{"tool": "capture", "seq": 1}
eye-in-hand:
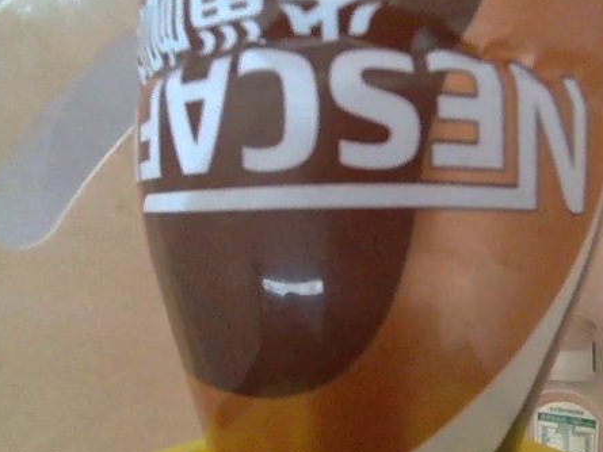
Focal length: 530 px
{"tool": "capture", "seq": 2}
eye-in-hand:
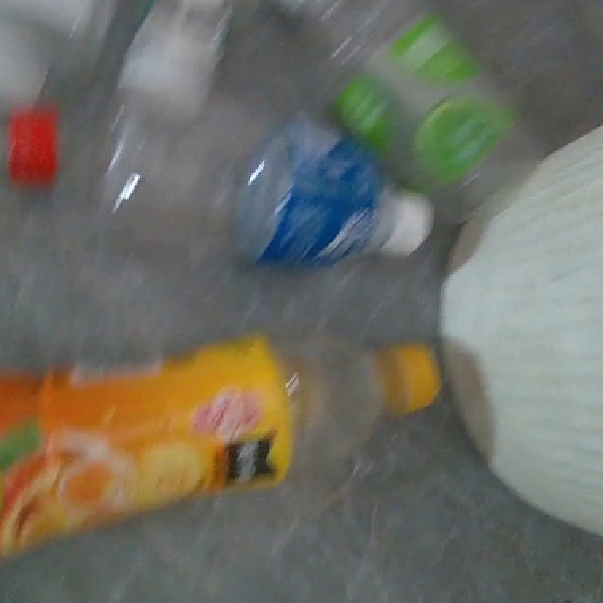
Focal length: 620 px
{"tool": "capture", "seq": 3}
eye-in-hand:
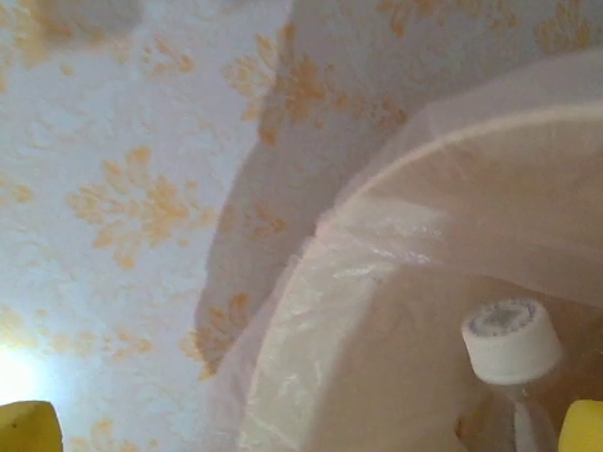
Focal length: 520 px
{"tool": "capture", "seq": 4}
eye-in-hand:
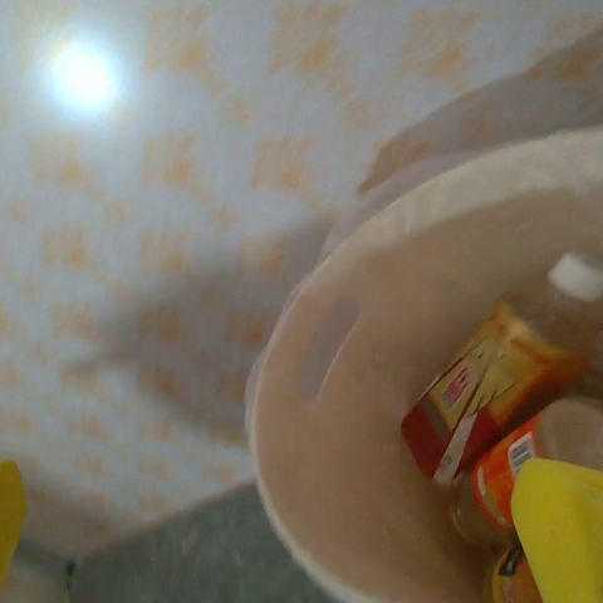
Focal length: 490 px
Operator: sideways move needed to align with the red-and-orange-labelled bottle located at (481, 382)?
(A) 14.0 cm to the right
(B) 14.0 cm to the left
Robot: (A) 14.0 cm to the right
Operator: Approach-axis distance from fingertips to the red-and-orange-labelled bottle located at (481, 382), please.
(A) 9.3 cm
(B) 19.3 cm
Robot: (B) 19.3 cm
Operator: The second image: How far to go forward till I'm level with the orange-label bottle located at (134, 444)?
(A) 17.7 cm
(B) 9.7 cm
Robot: (B) 9.7 cm
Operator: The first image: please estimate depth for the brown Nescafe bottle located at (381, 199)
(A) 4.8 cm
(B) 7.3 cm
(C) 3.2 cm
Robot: (A) 4.8 cm
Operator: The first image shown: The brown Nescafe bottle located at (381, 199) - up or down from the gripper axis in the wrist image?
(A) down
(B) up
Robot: (B) up
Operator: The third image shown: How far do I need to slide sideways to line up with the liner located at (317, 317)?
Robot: 0.3 cm to the right
